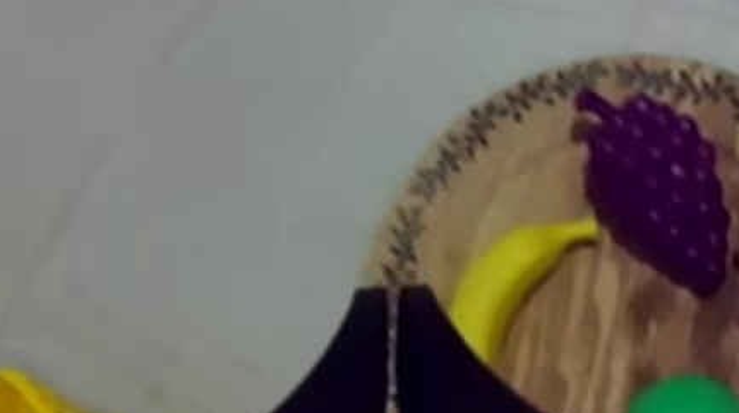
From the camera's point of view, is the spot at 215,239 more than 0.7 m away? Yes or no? no
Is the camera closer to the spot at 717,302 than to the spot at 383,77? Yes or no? yes
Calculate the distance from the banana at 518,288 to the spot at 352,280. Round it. approximately 0.12 m
